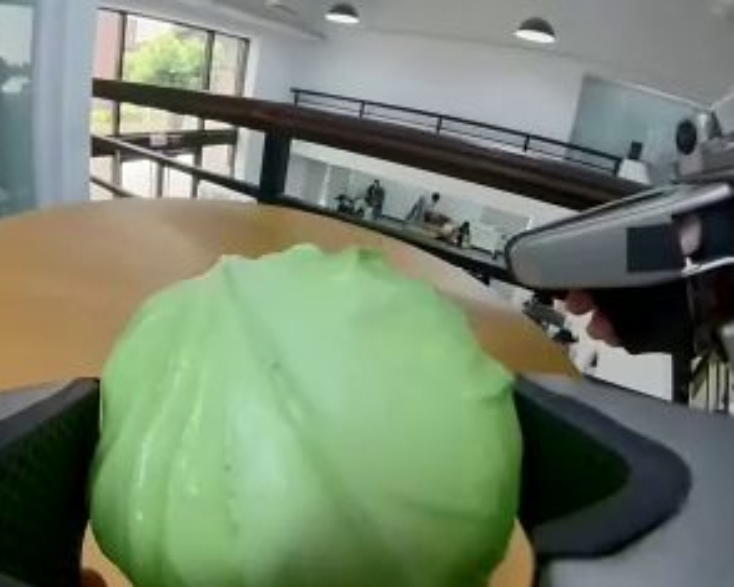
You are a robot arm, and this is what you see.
Taking depth into account, what's the distance between point (495,313) and point (305,93)? Tell me briefly.
=> The 3D distance between point (495,313) and point (305,93) comes to 21.9 feet.
Taking depth into account, what's the distance between point (153,136) and point (463,188)? Tell me briefly.
=> The 3D distance between point (153,136) and point (463,188) comes to 16.1 feet.
Taking depth into account, what's the distance between point (273,51) and point (338,63)? Tell me briefly.
=> The 3D distance between point (273,51) and point (338,63) comes to 3.9 feet.
So how far away from us is point (305,93) in this picture? Tell me briefly.
=> Point (305,93) sits 19.9 feet from the camera.
Camera distance of point (153,136)? Tell me briefly.
=> From the viewpoint of this photo, point (153,136) is 14.9 feet away.
How far off is point (463,188) from whoever took this picture? Tell me briefly.
=> Point (463,188) is at a depth of 19.6 feet.
distance camera point (338,63)
Tell me briefly.
=> Point (338,63) lies at roughly 18.8 feet from the camera.
